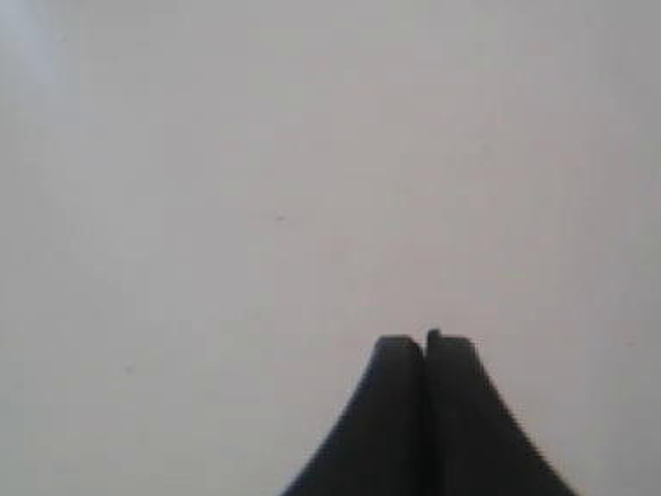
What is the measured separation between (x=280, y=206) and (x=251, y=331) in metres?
0.060

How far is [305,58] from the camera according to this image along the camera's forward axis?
0.405 metres

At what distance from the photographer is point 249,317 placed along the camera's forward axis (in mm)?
301

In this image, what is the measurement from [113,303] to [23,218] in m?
0.068

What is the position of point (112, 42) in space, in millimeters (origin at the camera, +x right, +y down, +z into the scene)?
(-111, -105, 442)

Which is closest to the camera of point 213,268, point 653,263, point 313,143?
point 653,263

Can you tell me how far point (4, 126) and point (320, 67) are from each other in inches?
5.73

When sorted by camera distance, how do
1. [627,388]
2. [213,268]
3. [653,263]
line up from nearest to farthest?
[627,388] → [653,263] → [213,268]

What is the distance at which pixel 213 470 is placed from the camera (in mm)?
263

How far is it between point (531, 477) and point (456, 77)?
0.312m

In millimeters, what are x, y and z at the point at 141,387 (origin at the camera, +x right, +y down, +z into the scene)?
(-60, 44, 289)

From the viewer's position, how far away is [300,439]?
10.44 inches

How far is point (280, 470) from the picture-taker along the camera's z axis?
259 millimetres

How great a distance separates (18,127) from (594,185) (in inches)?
10.11

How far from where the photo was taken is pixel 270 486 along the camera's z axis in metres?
0.256

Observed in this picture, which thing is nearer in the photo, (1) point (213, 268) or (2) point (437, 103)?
(1) point (213, 268)

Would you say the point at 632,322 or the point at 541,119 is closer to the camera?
the point at 632,322

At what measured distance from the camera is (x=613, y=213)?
0.304 metres

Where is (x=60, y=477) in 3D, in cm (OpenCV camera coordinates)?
(-7.9, 6.7, 27.1)

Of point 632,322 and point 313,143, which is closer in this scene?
point 632,322

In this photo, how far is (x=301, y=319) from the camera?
0.296 meters

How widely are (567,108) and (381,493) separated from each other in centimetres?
29.5

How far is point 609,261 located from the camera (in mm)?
289
